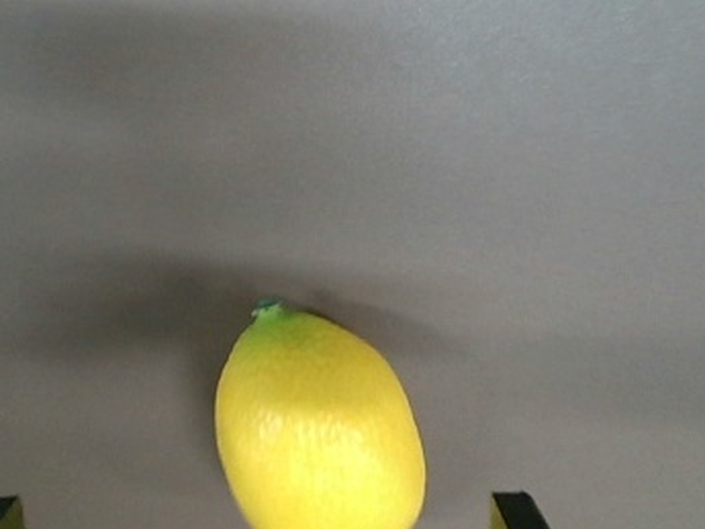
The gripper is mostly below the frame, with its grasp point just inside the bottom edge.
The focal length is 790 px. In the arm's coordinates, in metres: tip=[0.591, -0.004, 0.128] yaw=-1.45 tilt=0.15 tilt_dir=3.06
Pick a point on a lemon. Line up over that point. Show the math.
Lemon: at (321, 440)
Spot straight below the gripper: (282, 332)
Offset right in the picture ≈ 0.012 m
Offset up in the picture ≈ -0.024 m
Picture right, in the arm's axes = (cos(yaw), sin(yaw)) = (cos(-1.45), sin(-1.45)) = (0.121, -0.993)
Picture up, in the arm's axes = (-sin(yaw), cos(yaw)) = (0.993, 0.121)
Move = offset right × picture right + offset up × picture up = 0.012 × (0.121, -0.993) + (-0.024) × (0.993, 0.121) = (-0.022, -0.015) m
Goal = tip + move = (0.591, -0.004) + (-0.022, -0.015) = (0.569, -0.019) m
Length of the move = √((-0.022)² + (-0.015)²) = 0.027 m
Lined up before moving (within 0.02 m)? 0.027 ≥ 0.02, so no
